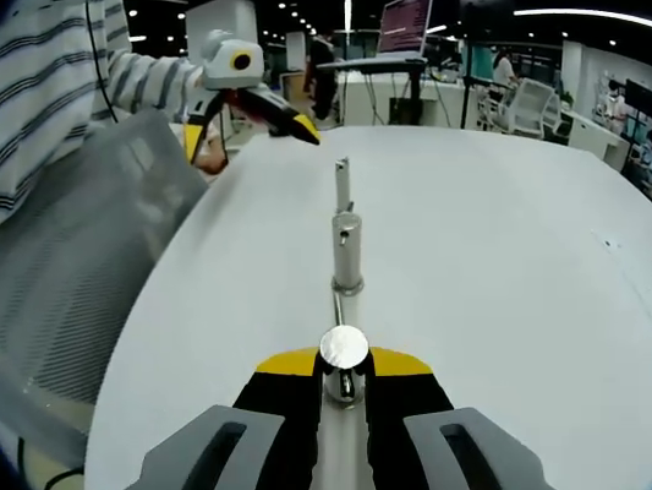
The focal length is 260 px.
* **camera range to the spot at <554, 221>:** 250 millimeters
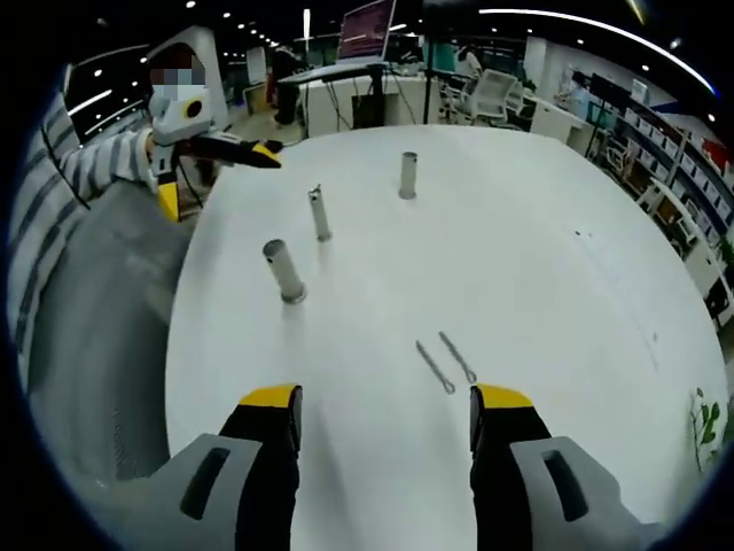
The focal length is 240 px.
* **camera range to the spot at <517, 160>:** 446 millimeters
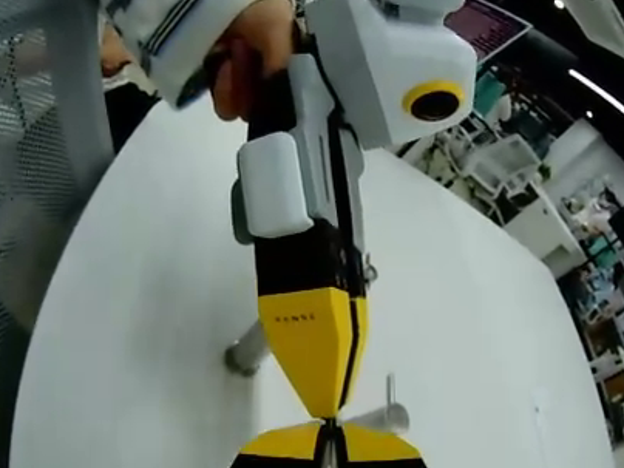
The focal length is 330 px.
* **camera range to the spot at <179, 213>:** 252 millimeters
